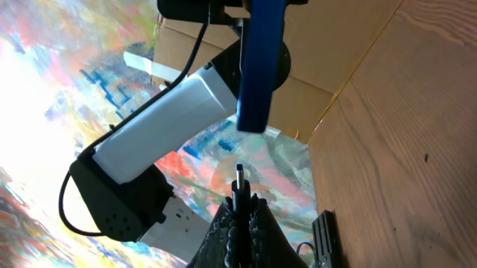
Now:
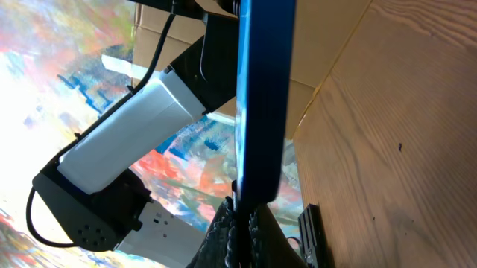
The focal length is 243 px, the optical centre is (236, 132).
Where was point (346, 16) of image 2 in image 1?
[370, 22]
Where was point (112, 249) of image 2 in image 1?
[135, 240]
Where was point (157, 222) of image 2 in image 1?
[179, 216]
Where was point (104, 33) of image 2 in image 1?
[127, 31]
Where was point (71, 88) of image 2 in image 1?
[92, 83]
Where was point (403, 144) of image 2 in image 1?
[430, 154]
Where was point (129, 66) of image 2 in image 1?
[149, 64]
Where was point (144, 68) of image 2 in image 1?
[165, 66]
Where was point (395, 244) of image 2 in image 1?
[418, 257]
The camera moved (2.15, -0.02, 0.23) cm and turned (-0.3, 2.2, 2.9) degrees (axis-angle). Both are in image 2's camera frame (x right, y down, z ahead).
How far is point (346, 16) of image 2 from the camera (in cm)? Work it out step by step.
Same point in image 1: (370, 22)
Lens distortion: small
Without the rotation = (370, 22) rotated by (0.3, -2.2, -2.9) degrees = (353, 16)
Shift in x = 353 - 346 = 7 px, too small to triangulate
Depth ~ 64.4 cm
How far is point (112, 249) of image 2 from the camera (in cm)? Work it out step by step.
Same point in image 1: (135, 240)
Lens distortion: small
Without the rotation = (135, 240) rotated by (0.3, -2.2, -2.9) degrees = (130, 246)
Shift in x = 130 - 112 = 18 px
Pixels from centre = 130 - 236 = -106 px
Depth = (focal length * move right - pixels from centre * move ahead) / shift = (243 * 2.15 - (-106) * 0.23) / 18 = (522.45 - (-24.38)) / 18 = 546.83 / 18 = 30.4 cm
